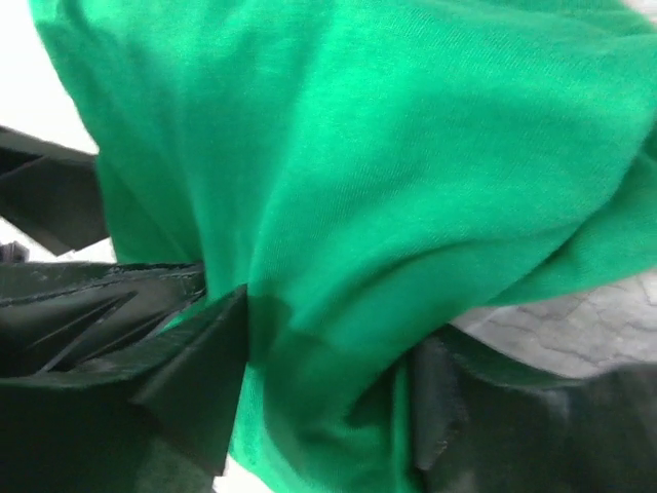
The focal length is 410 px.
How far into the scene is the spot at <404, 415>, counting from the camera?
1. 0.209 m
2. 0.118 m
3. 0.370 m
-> 2
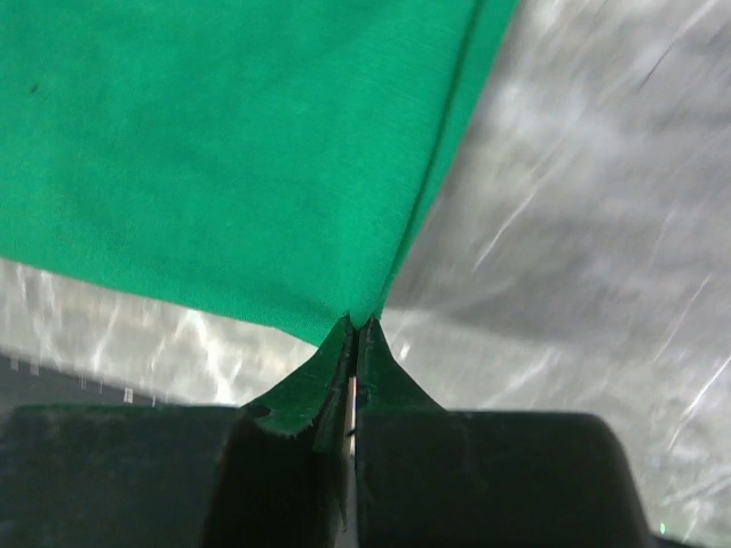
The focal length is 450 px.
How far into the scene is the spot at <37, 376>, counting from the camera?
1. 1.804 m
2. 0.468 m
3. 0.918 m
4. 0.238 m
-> 4
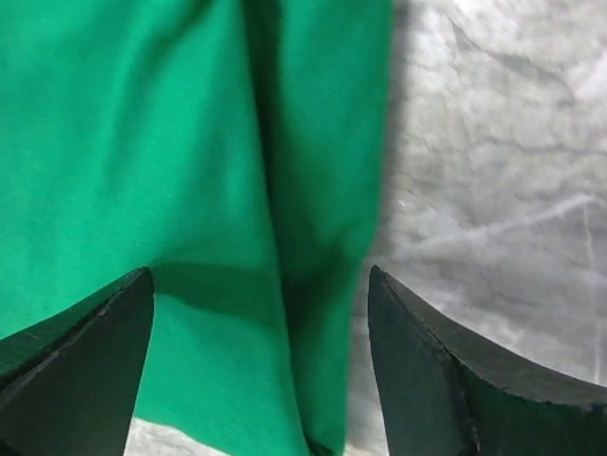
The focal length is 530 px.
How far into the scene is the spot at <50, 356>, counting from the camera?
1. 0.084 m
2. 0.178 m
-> 1
